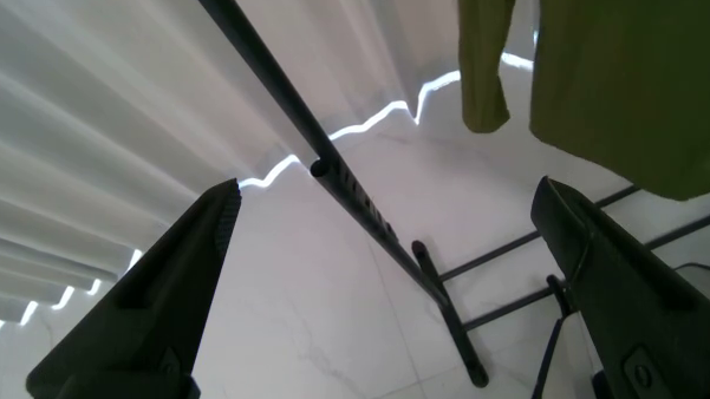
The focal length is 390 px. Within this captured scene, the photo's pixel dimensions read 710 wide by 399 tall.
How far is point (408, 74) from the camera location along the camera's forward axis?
4.194 ft

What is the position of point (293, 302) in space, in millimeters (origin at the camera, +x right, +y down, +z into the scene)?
(-191, 323, 1195)

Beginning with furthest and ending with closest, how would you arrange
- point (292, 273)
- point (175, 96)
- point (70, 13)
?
point (292, 273)
point (175, 96)
point (70, 13)

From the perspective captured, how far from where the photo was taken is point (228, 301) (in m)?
1.280

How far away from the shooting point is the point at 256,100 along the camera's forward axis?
116.8 centimetres

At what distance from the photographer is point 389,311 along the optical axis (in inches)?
42.40

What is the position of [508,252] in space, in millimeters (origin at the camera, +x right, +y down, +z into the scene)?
(413, 142, 1029)

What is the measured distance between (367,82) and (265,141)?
41.0 cm

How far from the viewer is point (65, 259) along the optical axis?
4.465ft

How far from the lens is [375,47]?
117.4cm

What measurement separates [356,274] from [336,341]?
201 millimetres

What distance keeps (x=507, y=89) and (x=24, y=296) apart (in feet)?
6.382

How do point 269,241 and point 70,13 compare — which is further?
point 269,241

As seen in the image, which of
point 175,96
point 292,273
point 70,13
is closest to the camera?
point 70,13

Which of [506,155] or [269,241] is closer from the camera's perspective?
[506,155]

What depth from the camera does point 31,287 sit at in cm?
146.3

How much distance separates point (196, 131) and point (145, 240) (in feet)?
1.726

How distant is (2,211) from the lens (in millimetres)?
1127

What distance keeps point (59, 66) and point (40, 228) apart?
1.995 feet

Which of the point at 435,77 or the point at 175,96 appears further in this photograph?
the point at 435,77

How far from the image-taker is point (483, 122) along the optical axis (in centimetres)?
62.1

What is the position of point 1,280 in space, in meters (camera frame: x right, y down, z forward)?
(-1.276, 0.293, 1.374)

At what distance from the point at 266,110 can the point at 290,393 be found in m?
0.843
